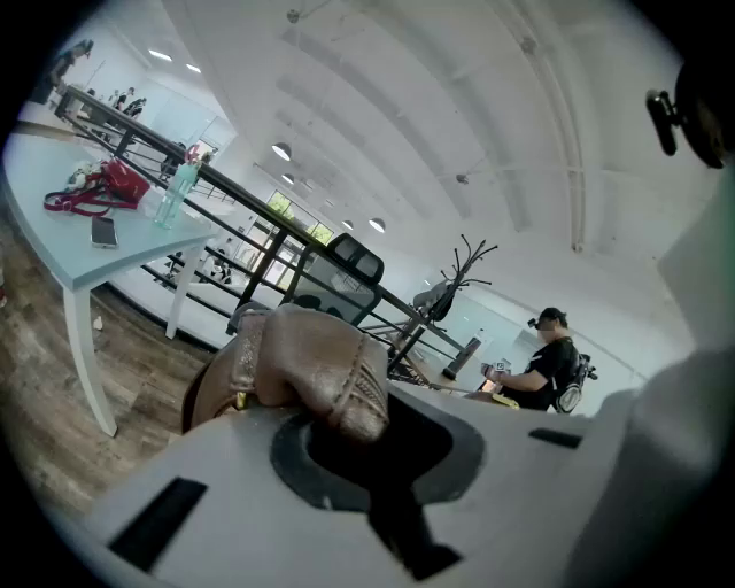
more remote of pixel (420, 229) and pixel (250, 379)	Pixel (420, 229)
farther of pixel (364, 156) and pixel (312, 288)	Pixel (364, 156)
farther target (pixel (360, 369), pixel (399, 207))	Pixel (399, 207)
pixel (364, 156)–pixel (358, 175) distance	61 centimetres
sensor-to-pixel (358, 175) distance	404 centimetres
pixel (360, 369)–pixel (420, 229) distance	495 centimetres
